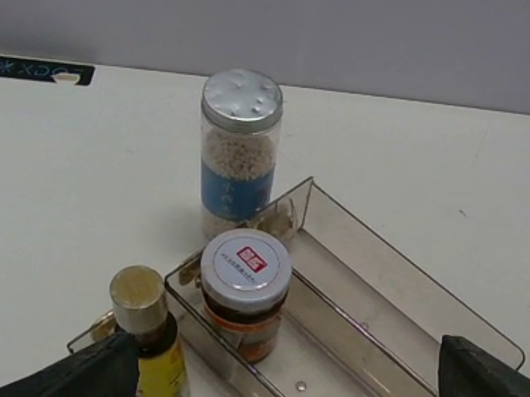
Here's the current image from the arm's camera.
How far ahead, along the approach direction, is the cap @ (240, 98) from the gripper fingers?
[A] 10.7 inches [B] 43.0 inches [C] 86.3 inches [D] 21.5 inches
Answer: A
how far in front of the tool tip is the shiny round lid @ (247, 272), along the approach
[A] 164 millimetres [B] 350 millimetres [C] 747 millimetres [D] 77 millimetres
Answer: A
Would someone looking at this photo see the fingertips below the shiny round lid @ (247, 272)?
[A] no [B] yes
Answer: B
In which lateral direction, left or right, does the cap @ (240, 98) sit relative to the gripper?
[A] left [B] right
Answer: A
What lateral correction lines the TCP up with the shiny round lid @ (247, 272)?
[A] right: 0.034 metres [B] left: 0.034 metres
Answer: B
